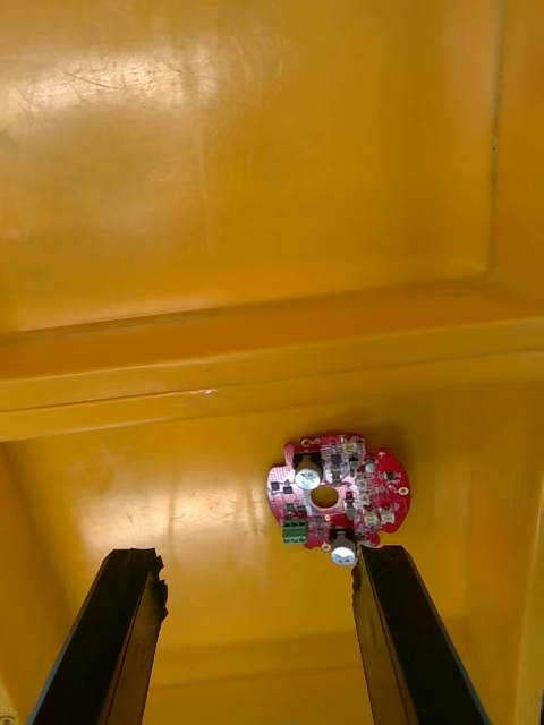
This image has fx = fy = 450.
The Euclidean distance from the surface at (x=96, y=475) to the surface at (x=190, y=478) measures 2.4 inches.
Looking through the camera, the surface at (x=263, y=195) is about 9.2 inches away.
The camera depth at the surface at (x=41, y=374) is 8.0 inches.
From the lens, the surface at (x=377, y=544) is about 11.8 inches away.
Behind the surface at (x=300, y=125), at a greater camera distance, sits the surface at (x=96, y=475), by 2.7 inches.
The z-distance from the camera to the surface at (x=393, y=467) is 10.8 inches.
Relative to the camera, the surface at (x=190, y=478) sits at a depth of 11.4 inches.
